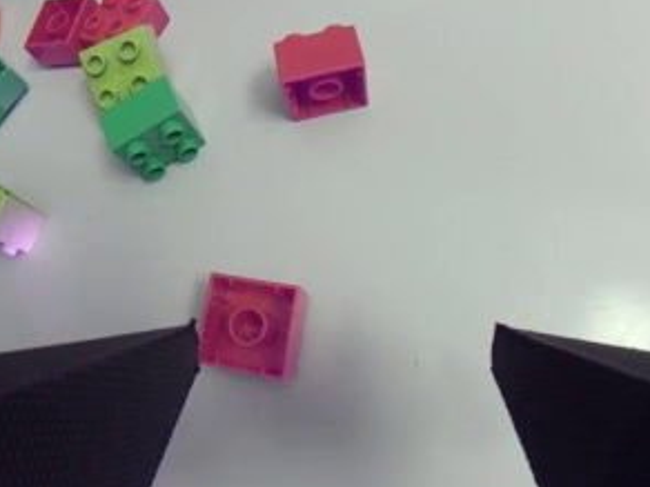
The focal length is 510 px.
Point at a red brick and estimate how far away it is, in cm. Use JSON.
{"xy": [254, 323], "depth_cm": 16.7}
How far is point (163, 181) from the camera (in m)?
0.201
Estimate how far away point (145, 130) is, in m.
0.174
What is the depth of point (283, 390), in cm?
17.3
